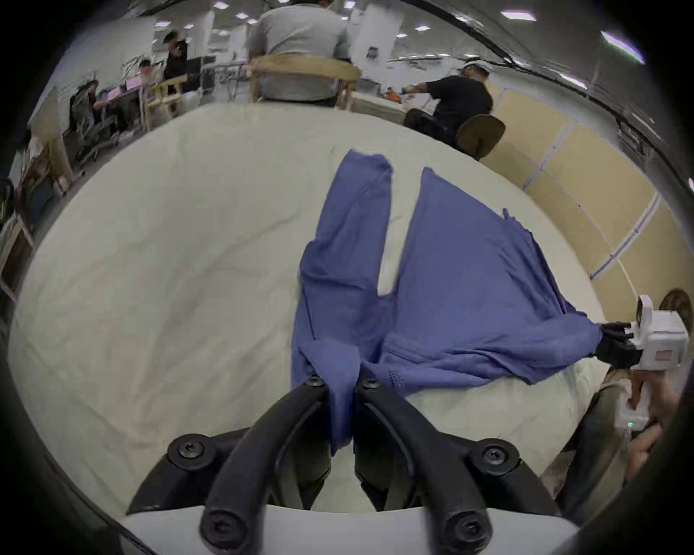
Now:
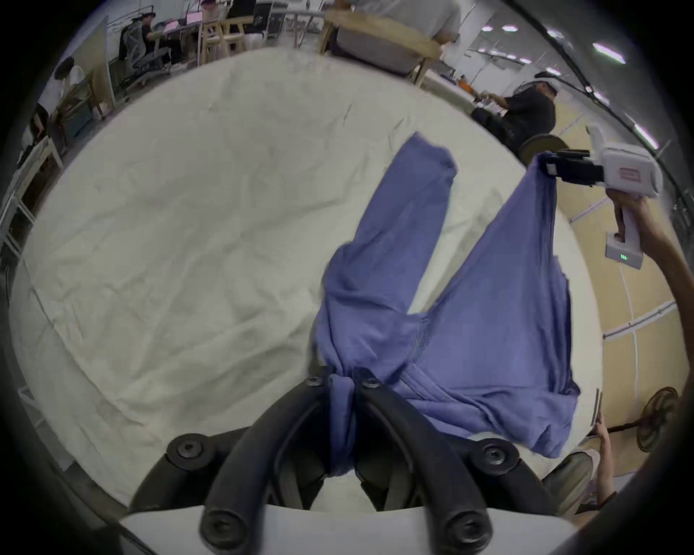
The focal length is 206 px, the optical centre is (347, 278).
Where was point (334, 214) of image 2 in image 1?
[293, 225]
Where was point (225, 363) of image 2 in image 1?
[222, 367]
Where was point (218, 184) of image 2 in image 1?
[190, 222]
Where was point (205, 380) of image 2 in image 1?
[206, 388]
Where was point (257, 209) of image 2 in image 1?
[228, 235]
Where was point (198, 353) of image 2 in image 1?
[196, 363]
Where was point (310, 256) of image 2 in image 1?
[280, 261]
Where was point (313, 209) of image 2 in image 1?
[274, 225]
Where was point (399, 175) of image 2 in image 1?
[342, 185]
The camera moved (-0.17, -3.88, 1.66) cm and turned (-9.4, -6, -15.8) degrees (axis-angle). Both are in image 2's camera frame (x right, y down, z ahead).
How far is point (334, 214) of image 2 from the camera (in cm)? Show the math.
Same point in image 1: (293, 225)
Lens distortion: small
With the camera's turn undone = (293, 225) rotated by (9.4, 6, 15.8) degrees = (334, 178)
Disparity in y = 178 - 214 = -36 px
Pixels from centre = 178 - 278 = -100 px
Depth = (focal length · move down - pixels from centre · move ahead) / disparity = (206 · (-3.88) - (-100) · 1.66) / (-36) = (-799.28 - (-166)) / (-36) = -633.28 / (-36) = 17.6 cm
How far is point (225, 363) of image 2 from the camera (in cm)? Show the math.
Same point in image 1: (222, 367)
Lens distortion: too large to triangulate
Estimated depth ≈ 11.1 cm
